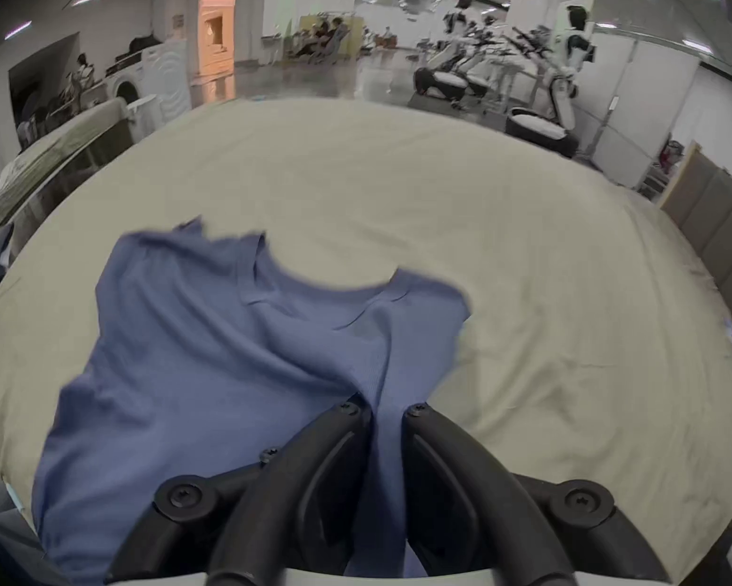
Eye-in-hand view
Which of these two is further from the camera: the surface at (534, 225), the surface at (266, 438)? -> The surface at (534, 225).
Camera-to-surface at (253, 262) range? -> 0.196m.
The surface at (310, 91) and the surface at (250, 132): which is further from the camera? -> The surface at (310, 91).
